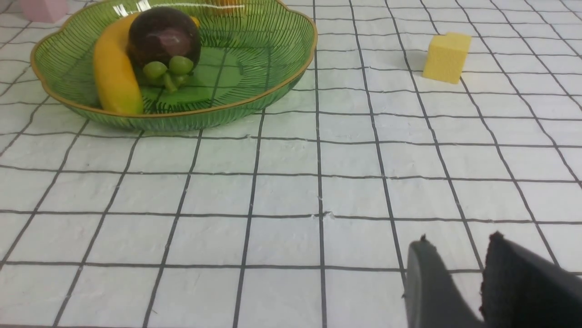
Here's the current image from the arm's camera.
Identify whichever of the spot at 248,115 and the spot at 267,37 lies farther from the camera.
spot at 267,37
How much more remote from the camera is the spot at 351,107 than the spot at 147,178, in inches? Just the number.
2.5
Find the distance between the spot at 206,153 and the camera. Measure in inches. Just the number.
12.7
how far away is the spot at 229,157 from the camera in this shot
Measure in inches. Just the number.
12.6
